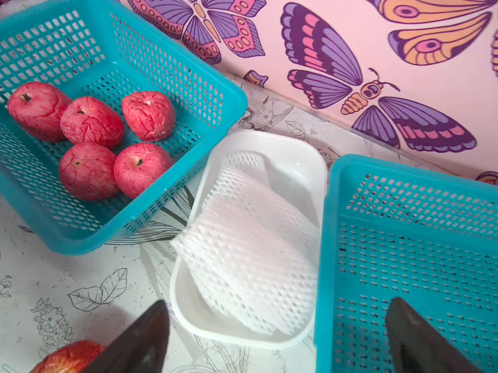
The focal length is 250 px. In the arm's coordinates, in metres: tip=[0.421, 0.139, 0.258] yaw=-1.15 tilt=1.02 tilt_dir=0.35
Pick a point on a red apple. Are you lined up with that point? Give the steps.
Red apple: pixel (144, 160)
Going straight down, the gripper lands at: (257, 328)
Error right in the picture ≈ -0.151 m
Error up in the picture ≈ 0.169 m
Picture right, in the arm's axes = (cos(yaw), sin(yaw)) = (cos(-1.15), sin(-1.15)) = (0.408, -0.913)
Picture up, in the arm's axes = (-sin(yaw), cos(yaw)) = (0.913, 0.408)
Move = error right · picture right + error up · picture up = -0.151 · (0.408, -0.913) + 0.169 · (0.913, 0.408) = (0.093, 0.207) m
Goal = tip + move = (0.421, 0.139) + (0.093, 0.207) = (0.514, 0.346) m
Length of the move = √(0.093² + 0.207²) = 0.227 m
Lined up (within 0.02 m)? 0.227 ≥ 0.02, so no
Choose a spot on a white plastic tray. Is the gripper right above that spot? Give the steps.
White plastic tray: pixel (296, 169)
Going straight down, the gripper lands at: (257, 328)
Error right in the picture ≈ 0.054 m
Error up in the picture ≈ 0.207 m
Picture right, in the arm's axes = (cos(yaw), sin(yaw)) = (cos(-1.15), sin(-1.15)) = (0.408, -0.913)
Picture up, in the arm's axes = (-sin(yaw), cos(yaw)) = (0.913, 0.408)
Move = error right · picture right + error up · picture up = 0.054 · (0.408, -0.913) + 0.207 · (0.913, 0.408) = (0.211, 0.035) m
Goal = tip + move = (0.421, 0.139) + (0.211, 0.035) = (0.632, 0.174) m
Length of the move = √(0.211² + 0.035²) = 0.214 m
Lined up (within 0.02 m)? 0.214 ≥ 0.02, so no
